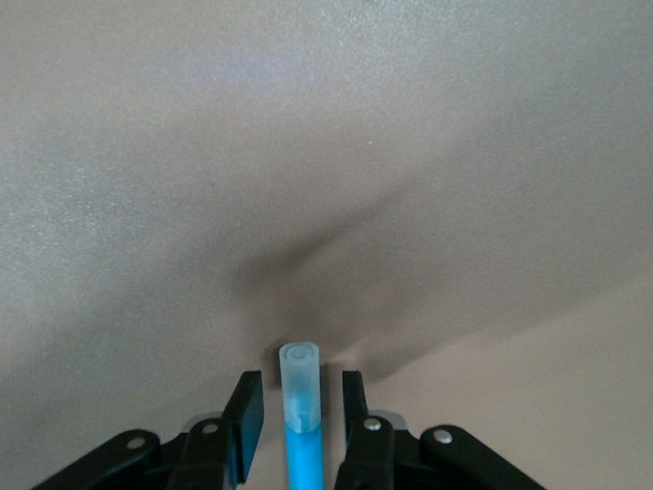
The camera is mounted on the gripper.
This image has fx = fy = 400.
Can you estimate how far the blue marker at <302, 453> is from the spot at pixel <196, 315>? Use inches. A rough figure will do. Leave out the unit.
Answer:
3
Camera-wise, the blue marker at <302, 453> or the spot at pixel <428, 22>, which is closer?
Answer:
spot at pixel <428, 22>
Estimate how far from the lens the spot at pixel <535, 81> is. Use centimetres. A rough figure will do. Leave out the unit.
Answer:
13
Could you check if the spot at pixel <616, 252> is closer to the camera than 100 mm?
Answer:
No.
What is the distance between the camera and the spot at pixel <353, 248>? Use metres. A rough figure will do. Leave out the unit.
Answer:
0.15
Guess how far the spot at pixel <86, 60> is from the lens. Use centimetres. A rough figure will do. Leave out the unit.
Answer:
12
